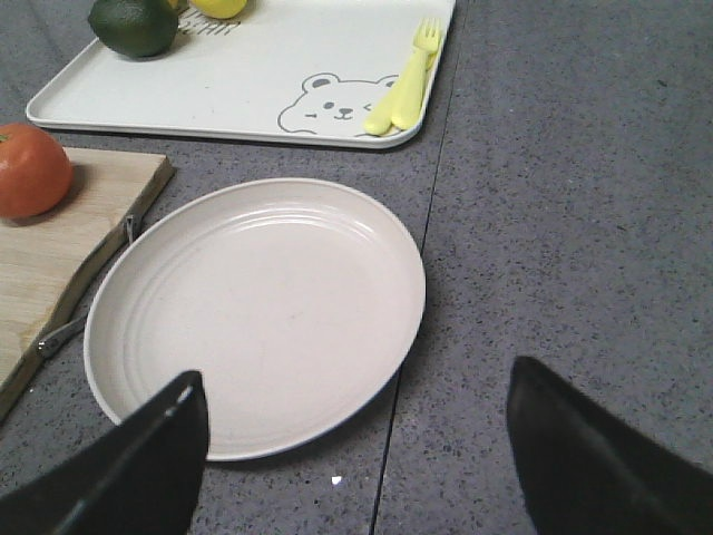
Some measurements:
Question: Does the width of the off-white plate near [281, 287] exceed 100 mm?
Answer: yes

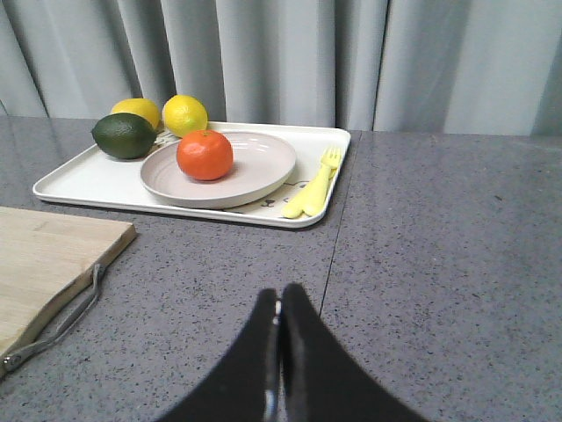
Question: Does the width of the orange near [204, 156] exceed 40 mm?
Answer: yes

